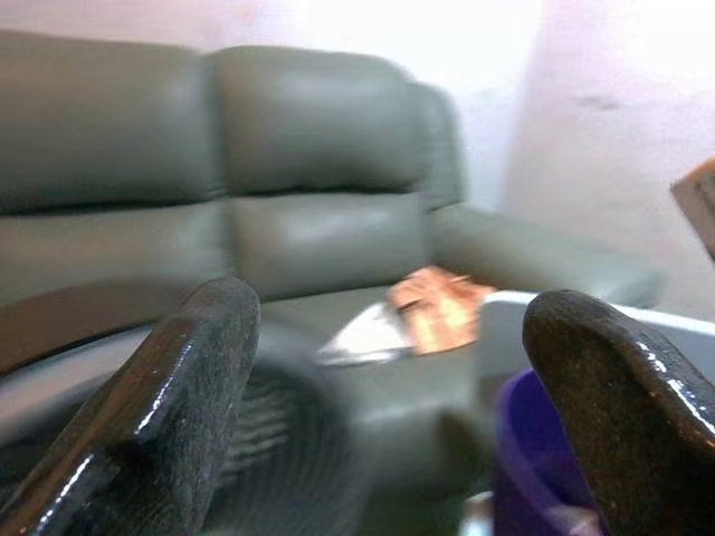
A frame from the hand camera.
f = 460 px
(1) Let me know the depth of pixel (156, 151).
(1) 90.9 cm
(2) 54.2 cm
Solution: 1
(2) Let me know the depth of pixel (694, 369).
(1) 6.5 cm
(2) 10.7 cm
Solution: 1
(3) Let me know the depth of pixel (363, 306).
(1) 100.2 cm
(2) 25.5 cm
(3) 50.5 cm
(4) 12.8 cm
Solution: 1
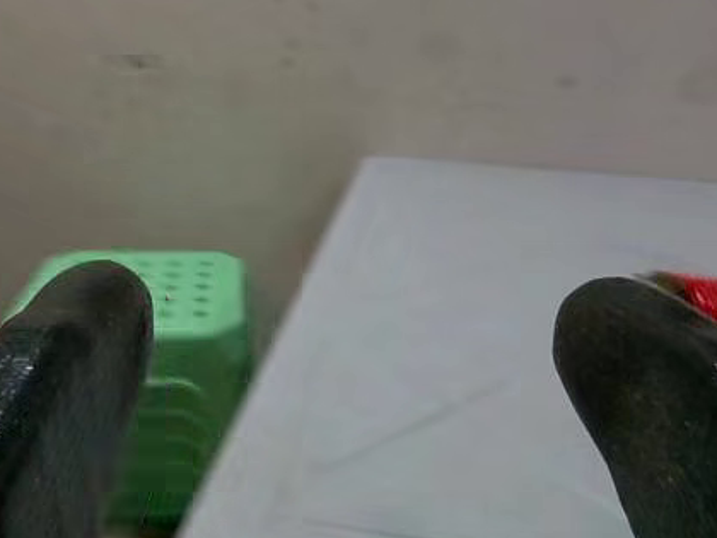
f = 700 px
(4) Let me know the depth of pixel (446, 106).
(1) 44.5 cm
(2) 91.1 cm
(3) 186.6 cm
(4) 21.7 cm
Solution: 2
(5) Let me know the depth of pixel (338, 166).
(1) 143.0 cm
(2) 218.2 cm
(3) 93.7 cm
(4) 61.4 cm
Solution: 3
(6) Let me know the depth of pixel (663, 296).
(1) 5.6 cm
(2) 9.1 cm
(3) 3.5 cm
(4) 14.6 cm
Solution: 2
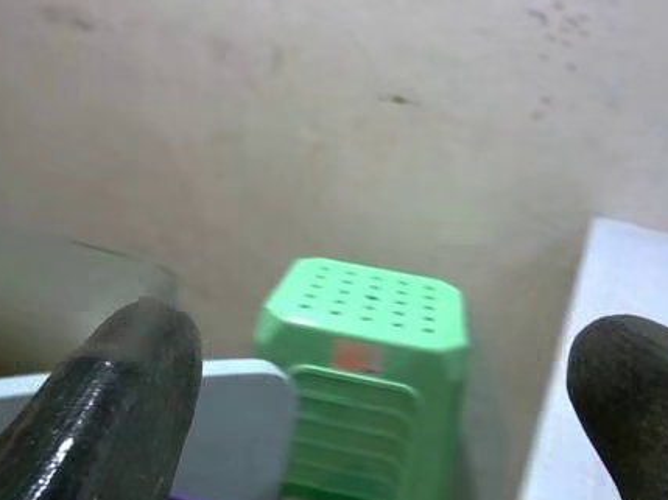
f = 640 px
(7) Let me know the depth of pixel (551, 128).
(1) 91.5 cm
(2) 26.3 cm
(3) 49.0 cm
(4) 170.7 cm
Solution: 1
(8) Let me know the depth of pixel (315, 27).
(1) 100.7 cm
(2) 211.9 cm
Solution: 1
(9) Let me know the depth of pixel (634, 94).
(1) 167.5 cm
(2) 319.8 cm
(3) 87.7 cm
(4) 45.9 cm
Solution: 3
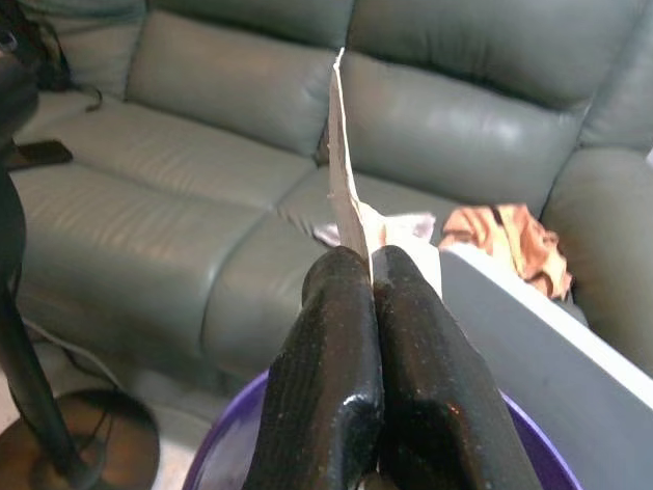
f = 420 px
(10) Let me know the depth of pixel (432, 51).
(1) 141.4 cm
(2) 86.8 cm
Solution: 2
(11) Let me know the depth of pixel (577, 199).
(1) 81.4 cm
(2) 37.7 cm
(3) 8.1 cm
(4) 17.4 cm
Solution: 1
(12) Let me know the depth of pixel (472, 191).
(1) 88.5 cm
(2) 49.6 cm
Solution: 1
